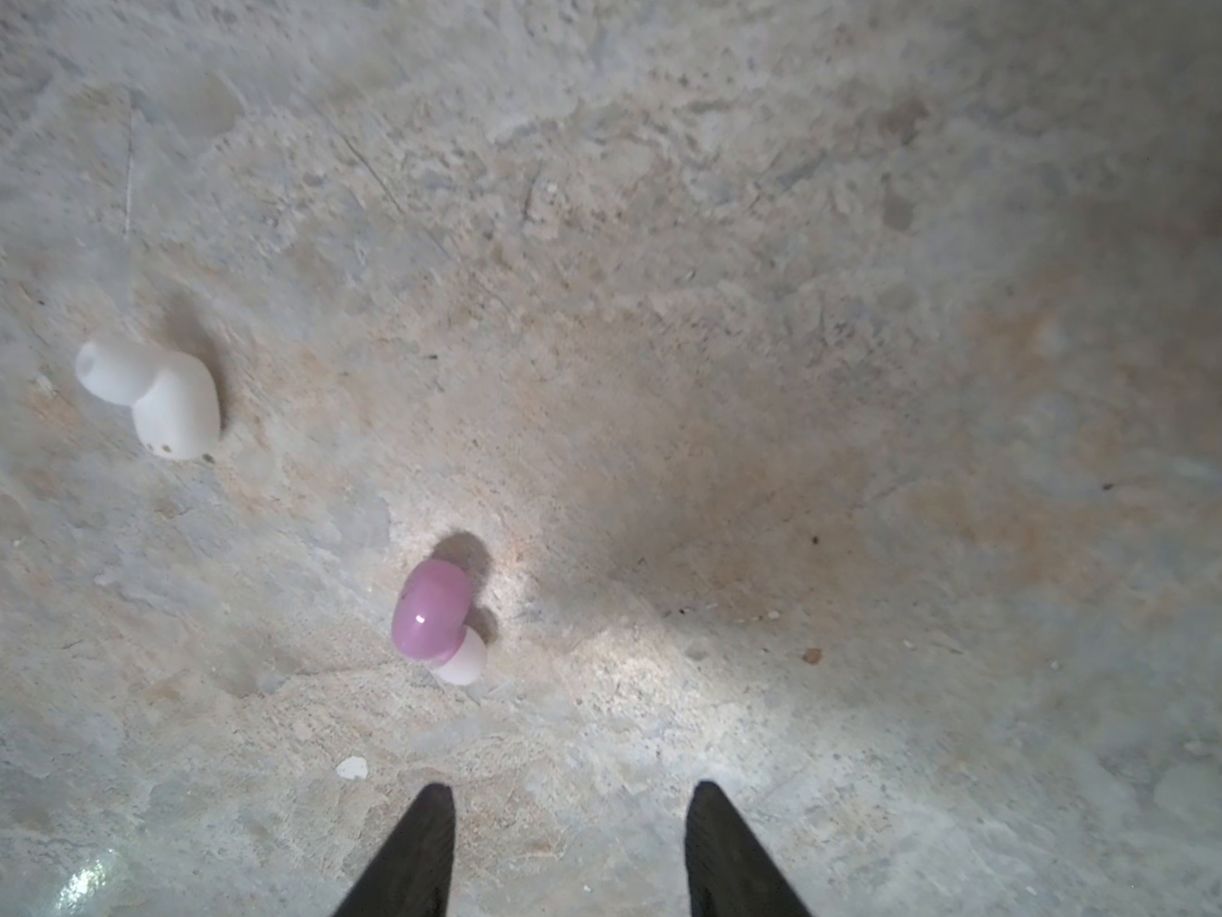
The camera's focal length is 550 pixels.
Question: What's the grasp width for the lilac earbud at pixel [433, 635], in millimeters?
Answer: 16

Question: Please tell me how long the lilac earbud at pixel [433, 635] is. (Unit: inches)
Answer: 1.0

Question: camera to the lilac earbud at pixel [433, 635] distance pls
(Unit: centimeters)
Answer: 11.6

